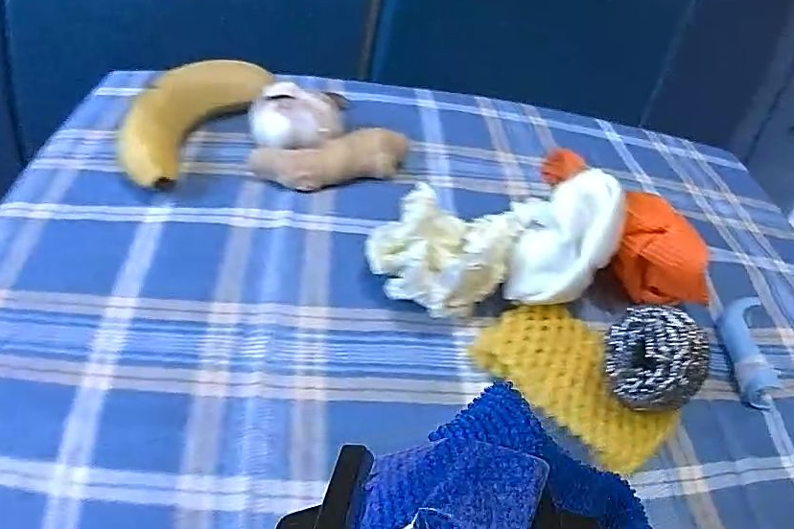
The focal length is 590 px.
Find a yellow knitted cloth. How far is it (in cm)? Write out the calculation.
Pixel: (535, 345)
Endpoints: (501, 318), (659, 446)
Span in the image = sqrt((659 - 501)^2 + (446 - 318)^2) = 203 px
Actual span: about 8.5 cm
Depth = focal length * actual span / span in the image = 590 * 8.5 / 203 = 24.7 cm
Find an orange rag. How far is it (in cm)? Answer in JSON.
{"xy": [658, 264], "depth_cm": 26.4}
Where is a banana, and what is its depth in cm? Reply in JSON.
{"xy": [189, 95], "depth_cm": 31.7}
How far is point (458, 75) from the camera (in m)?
0.662
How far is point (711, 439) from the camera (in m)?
0.246
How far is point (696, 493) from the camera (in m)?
0.223
